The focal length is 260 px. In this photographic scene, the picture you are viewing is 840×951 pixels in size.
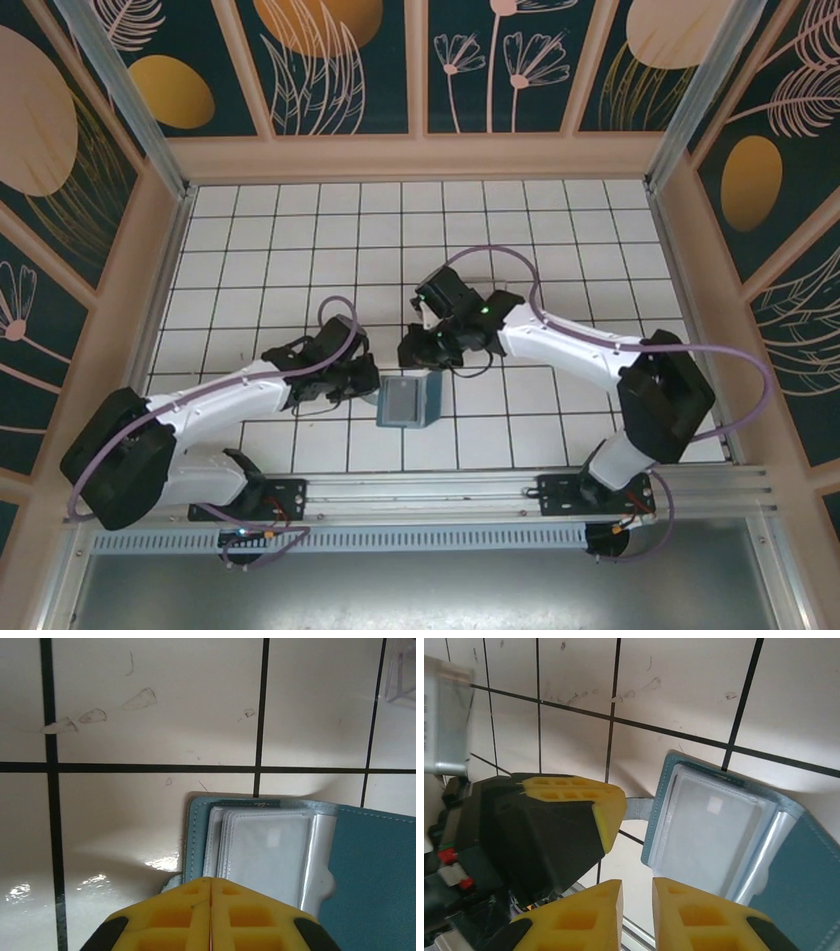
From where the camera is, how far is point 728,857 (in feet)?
0.57

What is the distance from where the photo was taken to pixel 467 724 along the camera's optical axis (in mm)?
101

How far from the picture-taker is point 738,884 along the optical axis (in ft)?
0.58

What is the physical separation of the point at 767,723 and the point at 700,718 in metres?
0.04

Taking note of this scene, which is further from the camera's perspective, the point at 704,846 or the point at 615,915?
the point at 704,846

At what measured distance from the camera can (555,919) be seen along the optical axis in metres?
0.07

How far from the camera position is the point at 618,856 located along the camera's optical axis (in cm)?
25.5

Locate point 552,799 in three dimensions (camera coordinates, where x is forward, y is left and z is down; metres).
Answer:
(0.135, 0.042, 0.001)

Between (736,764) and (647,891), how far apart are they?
0.15 meters

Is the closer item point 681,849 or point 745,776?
point 745,776

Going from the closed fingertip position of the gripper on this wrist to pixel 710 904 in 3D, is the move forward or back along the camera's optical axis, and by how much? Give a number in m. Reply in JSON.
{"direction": "back", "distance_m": 0.024}

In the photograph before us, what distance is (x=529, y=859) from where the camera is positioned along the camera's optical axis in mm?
132

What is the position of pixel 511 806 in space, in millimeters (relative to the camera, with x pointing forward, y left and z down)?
(123, 58, 4)

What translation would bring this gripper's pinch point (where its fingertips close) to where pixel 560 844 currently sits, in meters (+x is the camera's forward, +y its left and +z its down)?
(0.043, 0.040, -0.009)

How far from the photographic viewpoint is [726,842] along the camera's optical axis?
0.564 ft

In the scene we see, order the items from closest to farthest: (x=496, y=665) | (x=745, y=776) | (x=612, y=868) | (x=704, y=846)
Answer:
(x=745, y=776) < (x=704, y=846) < (x=612, y=868) < (x=496, y=665)

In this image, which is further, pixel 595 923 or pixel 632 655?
pixel 632 655

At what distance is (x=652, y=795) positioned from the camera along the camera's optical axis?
0.692ft

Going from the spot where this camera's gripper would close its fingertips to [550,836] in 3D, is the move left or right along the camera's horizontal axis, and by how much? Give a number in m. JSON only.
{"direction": "left", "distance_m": 0.044}

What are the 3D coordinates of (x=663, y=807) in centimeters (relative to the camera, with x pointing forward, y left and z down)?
(20.4, -2.6, 0.8)

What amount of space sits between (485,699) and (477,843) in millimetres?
300

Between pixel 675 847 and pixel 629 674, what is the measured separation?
13.7 cm

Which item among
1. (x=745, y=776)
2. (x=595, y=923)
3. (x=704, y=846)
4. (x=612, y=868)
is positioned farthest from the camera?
(x=612, y=868)

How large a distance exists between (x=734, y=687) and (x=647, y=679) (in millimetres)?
62

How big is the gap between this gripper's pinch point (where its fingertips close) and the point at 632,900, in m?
0.18

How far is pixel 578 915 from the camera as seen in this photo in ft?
0.23

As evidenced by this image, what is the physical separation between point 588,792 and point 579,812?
23 millimetres
